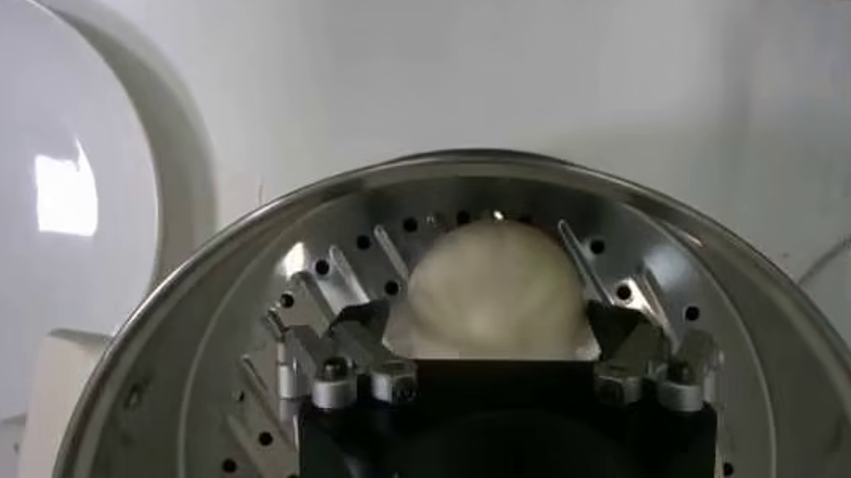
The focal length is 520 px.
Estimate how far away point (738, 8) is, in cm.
37.3
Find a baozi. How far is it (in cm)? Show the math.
Position in the image: (488, 282)
Opposite edges: (407, 289), (585, 289)
Apparent span = 585 - 407 = 178 px
Actual span ≈ 7.2 cm
Distance = focal length * actual span / apparent span = 520 * 7.2 / 178 = 21.0 cm
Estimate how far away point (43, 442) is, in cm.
19.7
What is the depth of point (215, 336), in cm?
23.8
